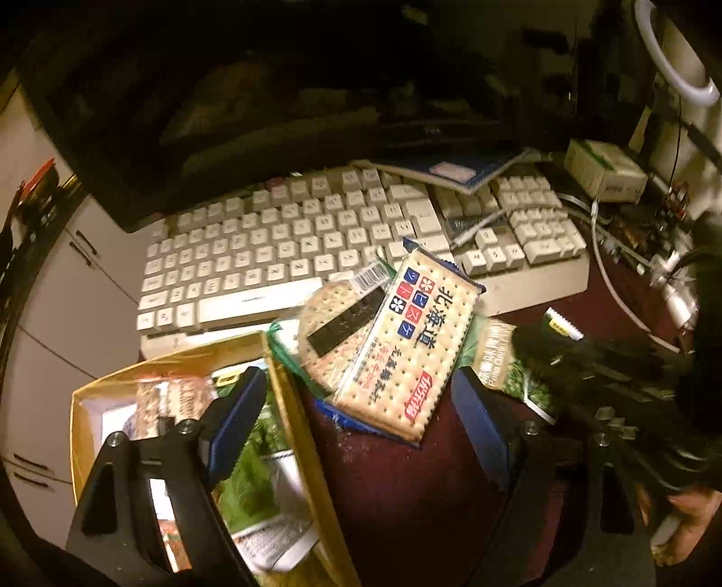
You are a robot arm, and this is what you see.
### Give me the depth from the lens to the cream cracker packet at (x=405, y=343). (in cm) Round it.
~15 centimetres

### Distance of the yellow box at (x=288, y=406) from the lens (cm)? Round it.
~14 centimetres

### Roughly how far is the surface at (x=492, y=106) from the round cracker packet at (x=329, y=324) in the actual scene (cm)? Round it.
~25 centimetres

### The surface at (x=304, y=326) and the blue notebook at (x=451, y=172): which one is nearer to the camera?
the surface at (x=304, y=326)

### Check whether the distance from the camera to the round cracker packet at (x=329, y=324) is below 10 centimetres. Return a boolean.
false

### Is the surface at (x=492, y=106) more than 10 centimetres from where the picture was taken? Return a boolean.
true

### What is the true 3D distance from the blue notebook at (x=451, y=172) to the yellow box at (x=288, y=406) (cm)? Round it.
~20 centimetres

